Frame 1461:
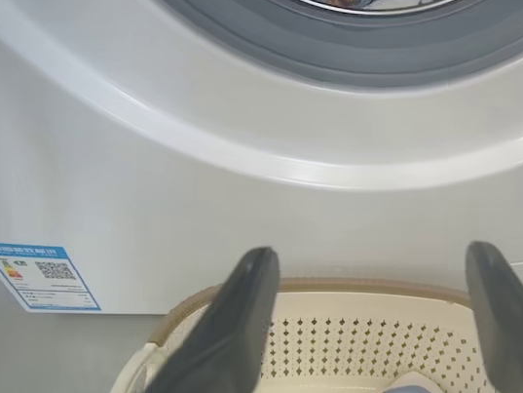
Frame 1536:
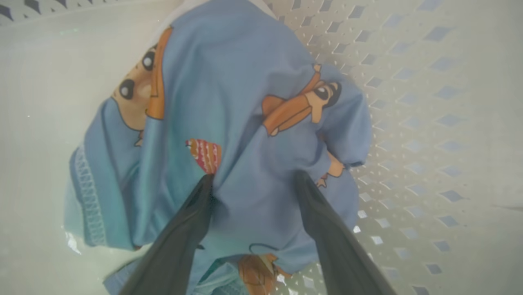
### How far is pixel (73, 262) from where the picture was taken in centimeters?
11.6 cm.

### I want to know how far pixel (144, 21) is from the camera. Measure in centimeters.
10.9 cm.

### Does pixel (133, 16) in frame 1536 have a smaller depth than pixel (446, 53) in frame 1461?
Yes.

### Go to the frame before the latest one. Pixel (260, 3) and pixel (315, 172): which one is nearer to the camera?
Pixel (260, 3).

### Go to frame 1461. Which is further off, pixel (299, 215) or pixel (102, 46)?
Pixel (299, 215).

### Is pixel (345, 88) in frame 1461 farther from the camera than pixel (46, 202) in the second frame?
Yes.

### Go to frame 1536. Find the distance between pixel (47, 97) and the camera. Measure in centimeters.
10.5 cm.

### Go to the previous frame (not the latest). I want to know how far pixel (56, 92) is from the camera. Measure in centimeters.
30.9 cm.

